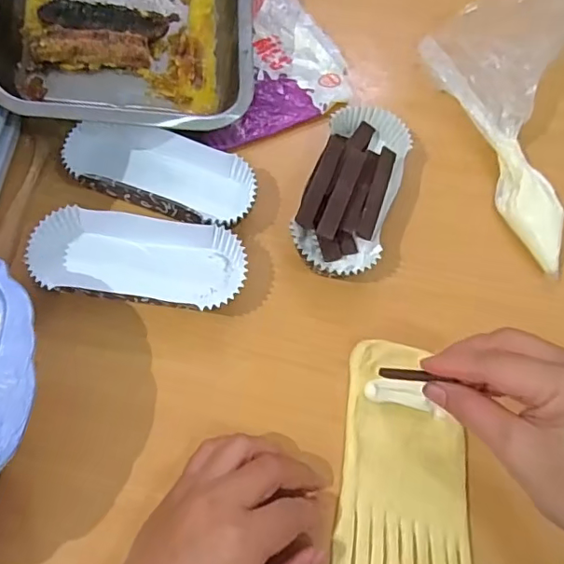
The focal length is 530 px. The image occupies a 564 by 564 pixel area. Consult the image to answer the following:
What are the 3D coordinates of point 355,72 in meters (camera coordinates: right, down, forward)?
(0.067, -0.194, 0.477)

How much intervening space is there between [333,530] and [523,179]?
0.929 feet

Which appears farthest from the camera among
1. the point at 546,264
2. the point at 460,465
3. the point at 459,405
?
the point at 546,264

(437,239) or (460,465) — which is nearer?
(460,465)

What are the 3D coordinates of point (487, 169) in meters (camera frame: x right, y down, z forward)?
(0.162, -0.092, 0.436)

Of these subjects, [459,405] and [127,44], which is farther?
[127,44]

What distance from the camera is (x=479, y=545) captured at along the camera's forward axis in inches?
13.47

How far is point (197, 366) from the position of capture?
0.36 metres

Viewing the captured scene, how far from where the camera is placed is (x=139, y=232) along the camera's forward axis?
0.38 metres

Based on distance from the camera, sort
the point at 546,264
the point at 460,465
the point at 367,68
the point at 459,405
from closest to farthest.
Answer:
1. the point at 459,405
2. the point at 460,465
3. the point at 546,264
4. the point at 367,68

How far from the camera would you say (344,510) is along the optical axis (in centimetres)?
33.8

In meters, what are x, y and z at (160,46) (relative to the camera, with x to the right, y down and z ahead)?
(-0.101, -0.198, 0.414)

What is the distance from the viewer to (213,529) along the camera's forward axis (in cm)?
27.7

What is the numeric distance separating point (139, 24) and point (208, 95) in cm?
7.9

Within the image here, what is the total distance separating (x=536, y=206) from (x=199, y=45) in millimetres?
295

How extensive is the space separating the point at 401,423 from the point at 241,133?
0.806 feet

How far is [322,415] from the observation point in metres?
0.36

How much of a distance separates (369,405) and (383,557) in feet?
0.27

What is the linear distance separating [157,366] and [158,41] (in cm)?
26.4

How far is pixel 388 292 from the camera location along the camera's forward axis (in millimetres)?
398

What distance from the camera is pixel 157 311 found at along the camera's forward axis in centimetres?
36.1

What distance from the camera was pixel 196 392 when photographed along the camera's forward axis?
354mm

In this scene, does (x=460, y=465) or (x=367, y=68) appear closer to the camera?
(x=460, y=465)
